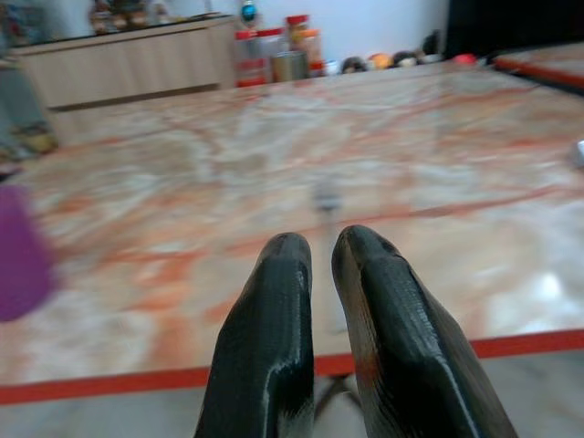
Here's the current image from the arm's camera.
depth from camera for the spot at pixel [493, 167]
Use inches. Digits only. 15.9
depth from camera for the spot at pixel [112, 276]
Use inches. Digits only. 12.3
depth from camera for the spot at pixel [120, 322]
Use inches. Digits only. 10.2
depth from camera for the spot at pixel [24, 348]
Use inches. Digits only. 9.8
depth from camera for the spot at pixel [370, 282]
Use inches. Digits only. 2.8
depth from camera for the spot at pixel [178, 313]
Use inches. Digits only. 10.3
